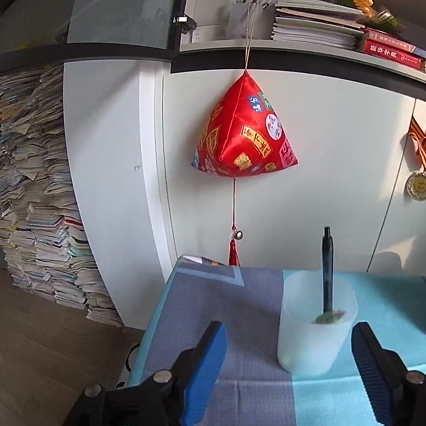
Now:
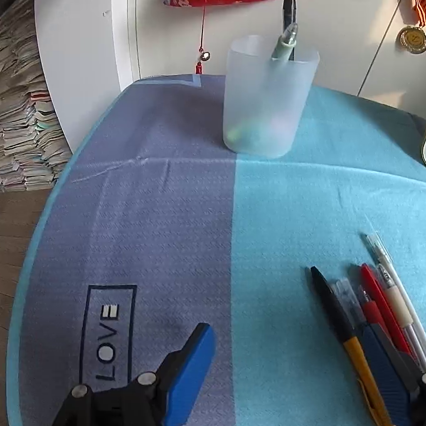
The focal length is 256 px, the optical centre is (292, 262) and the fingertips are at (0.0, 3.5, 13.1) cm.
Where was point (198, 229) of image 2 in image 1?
out of view
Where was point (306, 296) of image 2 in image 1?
out of view
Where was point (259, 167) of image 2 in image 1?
[310, 387]
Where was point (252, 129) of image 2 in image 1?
[303, 357]
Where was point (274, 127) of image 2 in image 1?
[320, 355]
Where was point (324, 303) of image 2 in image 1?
out of view
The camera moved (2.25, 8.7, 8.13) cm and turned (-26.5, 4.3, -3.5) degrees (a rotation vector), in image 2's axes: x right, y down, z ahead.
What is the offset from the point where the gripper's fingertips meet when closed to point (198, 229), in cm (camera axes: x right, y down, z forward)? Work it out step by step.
Same point in image 1: out of view, so can't triangulate
Depth: about 16.7 cm
Right of the camera: about -6.5 cm
Down from the camera: about -2.3 cm
From the fingertips = (right, down, depth) - fingertips = (-6.5, -2.3, 16.7) - (0.0, 3.5, 13.1) = (-6.5, -5.8, 3.6) cm
Between the fingers? no
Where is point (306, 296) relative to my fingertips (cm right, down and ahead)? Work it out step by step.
Same point in image 1: out of view, so can't triangulate
Depth: about 16.4 cm
Right of the camera = (x - centre x) * depth / focal length = (306 - 292) * 16.4 / 256 = 0.9 cm
Down from the camera = (y - centre y) * depth / focal length = (296 - 262) * 16.4 / 256 = 2.2 cm
From the fingertips = (right, down, depth) - fingertips = (0.9, 2.2, 16.4) - (0.0, 3.5, 13.1) = (0.9, -1.3, 3.3) cm
Between the fingers? no
